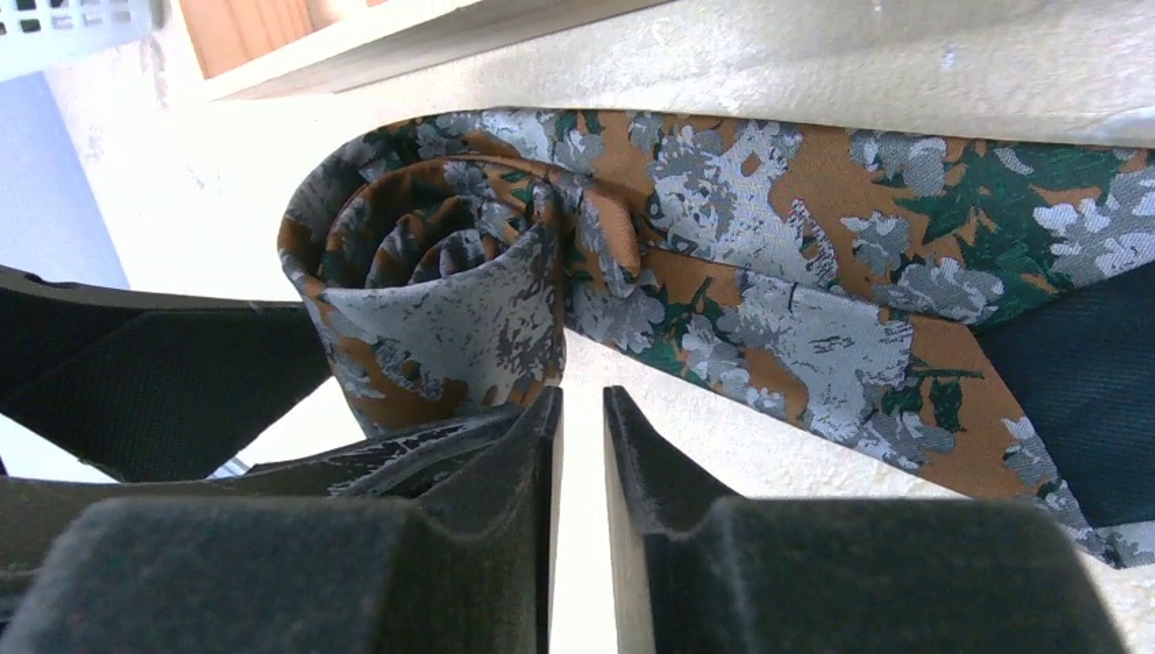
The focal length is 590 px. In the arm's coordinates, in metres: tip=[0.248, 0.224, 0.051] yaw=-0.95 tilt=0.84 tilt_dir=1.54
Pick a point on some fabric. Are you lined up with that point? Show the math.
Fabric: at (792, 259)
Spot straight below the gripper: (655, 355)
Error right in the picture ≈ 0.034 m
Error up in the picture ≈ 0.035 m
Picture right, in the arm's axes = (cos(yaw), sin(yaw)) = (cos(-0.95), sin(-0.95)) = (0.582, -0.813)
Picture up, in the arm's axes = (-sin(yaw), cos(yaw)) = (0.813, 0.582)
Move = error right × picture right + error up × picture up = 0.034 × (0.582, -0.813) + 0.035 × (0.813, 0.582) = (0.048, -0.007) m
Target = tip + move = (0.248, 0.224) + (0.048, -0.007) = (0.296, 0.217) m
Length of the move = √(0.048² + (-0.007)²) = 0.049 m
Lined up (within 0.02 m)? 0.049 ≥ 0.02, so no
